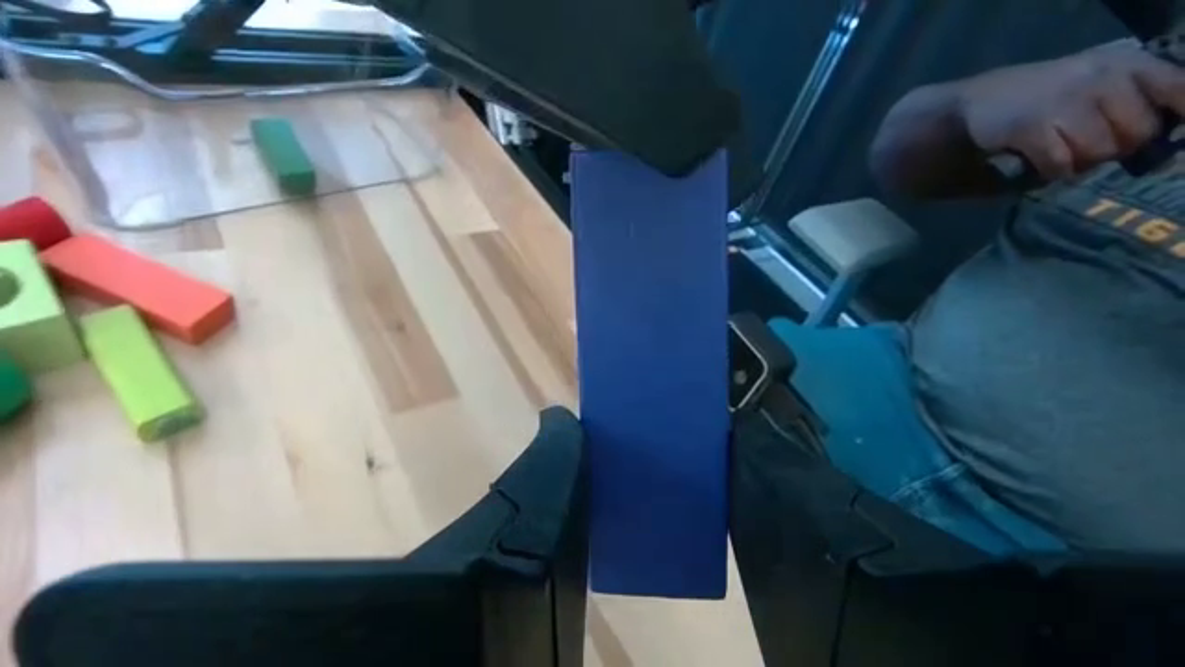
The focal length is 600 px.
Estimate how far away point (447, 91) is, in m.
0.584
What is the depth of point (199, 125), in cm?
43.9
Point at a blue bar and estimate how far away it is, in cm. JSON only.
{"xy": [648, 215], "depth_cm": 9.0}
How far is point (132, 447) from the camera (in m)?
0.259
